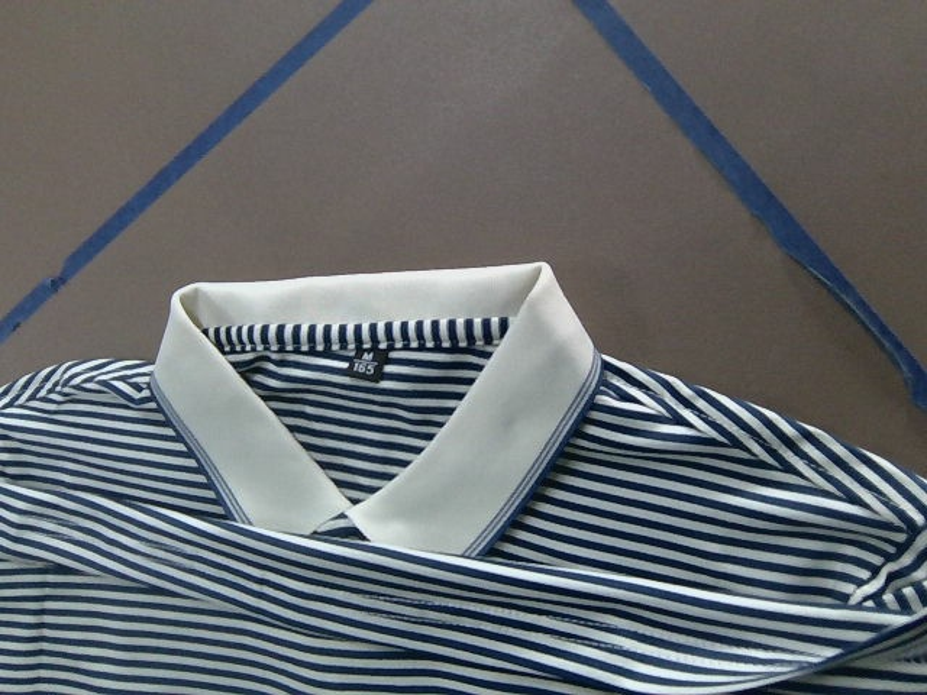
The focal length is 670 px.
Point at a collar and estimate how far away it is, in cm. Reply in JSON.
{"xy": [455, 498], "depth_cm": 26.2}
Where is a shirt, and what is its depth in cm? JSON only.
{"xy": [378, 481], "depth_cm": 27.4}
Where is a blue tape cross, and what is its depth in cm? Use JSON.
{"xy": [761, 201], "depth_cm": 24.0}
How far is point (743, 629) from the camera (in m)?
0.225
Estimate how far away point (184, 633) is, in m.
0.285
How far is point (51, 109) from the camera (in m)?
0.326
